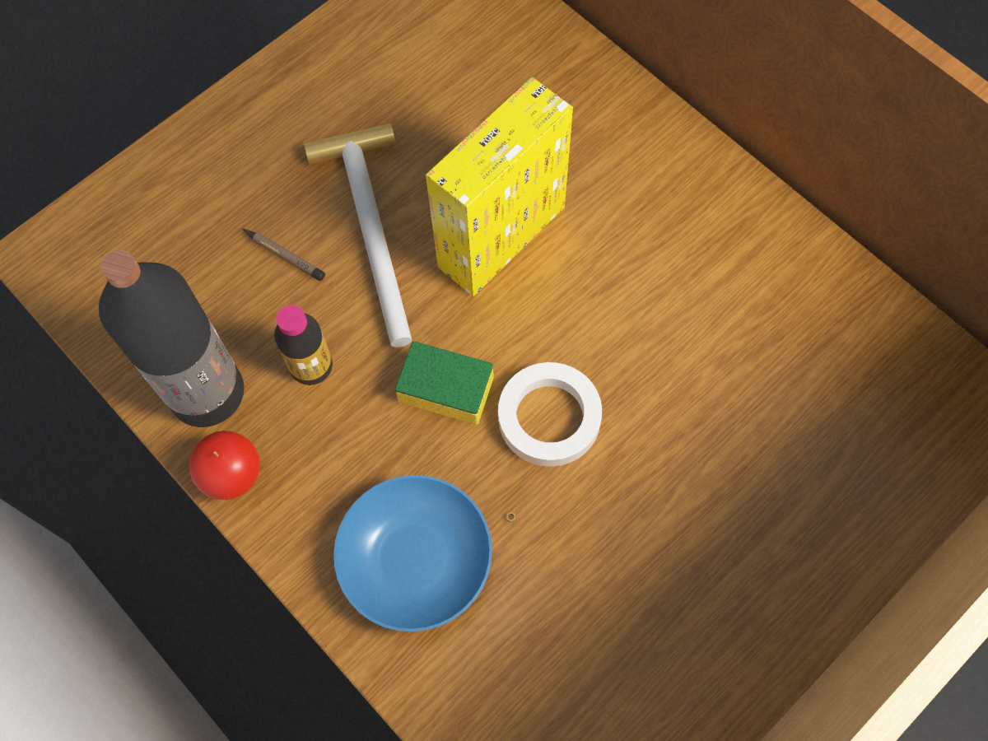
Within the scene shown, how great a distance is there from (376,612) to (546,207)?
0.51m

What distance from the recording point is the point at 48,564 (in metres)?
1.73

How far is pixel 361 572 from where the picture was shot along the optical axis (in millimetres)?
1198

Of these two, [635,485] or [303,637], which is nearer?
[635,485]

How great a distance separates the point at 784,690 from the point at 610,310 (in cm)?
46.1

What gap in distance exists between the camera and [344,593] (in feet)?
3.82

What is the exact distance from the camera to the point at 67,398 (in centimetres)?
219.8

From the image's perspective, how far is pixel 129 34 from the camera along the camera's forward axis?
8.295ft

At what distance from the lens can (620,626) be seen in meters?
1.18

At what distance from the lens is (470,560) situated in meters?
1.20

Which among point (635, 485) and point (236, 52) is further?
point (236, 52)

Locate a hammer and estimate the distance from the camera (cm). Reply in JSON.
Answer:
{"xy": [368, 216], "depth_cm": 134.7}

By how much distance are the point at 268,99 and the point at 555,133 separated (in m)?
0.44

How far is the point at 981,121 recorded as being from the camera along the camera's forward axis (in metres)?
1.08

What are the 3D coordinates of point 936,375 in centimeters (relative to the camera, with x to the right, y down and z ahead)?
(50.5, 0.5, 128.7)

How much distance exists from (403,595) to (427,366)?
251 mm

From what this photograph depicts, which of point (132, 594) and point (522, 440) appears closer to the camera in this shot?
point (522, 440)

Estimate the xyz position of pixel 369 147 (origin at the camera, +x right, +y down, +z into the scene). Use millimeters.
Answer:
(-155, -276, 1397)
